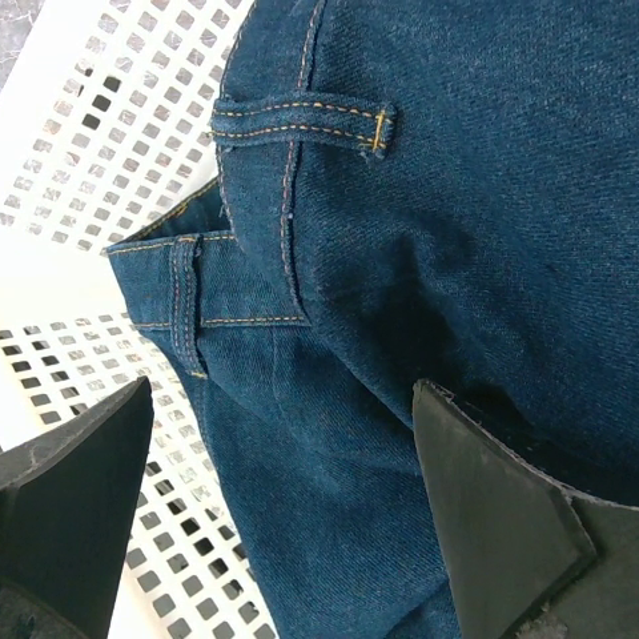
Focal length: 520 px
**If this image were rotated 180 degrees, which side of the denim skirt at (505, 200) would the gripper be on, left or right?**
Right

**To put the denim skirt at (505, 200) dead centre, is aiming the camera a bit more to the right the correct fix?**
Yes

